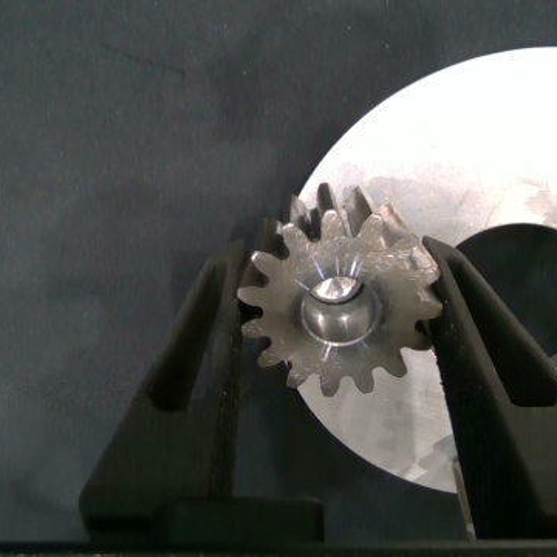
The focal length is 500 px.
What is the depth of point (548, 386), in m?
0.08
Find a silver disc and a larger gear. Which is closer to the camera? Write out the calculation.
Silver disc: at (489, 147), depth ≈ 12.5 cm
Larger gear: at (345, 299), depth ≈ 10.4 cm
Depths: 10.4 < 12.5
Closer to the camera: larger gear
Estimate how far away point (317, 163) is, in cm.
14.2
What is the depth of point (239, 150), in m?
0.14
